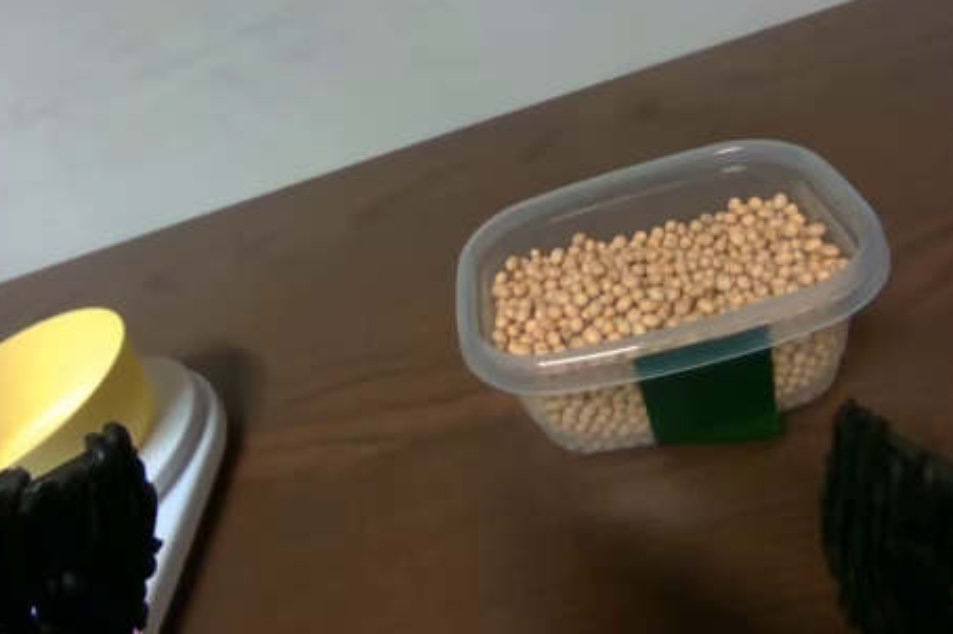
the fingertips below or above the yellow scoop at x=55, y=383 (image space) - Below.
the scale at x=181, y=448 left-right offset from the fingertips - 5.7 inches to the left.
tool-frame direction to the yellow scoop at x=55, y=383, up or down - Down.
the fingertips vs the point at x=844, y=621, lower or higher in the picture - Higher.
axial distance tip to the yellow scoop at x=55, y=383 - 9.1 inches.
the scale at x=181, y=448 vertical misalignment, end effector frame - 6.0 inches down.
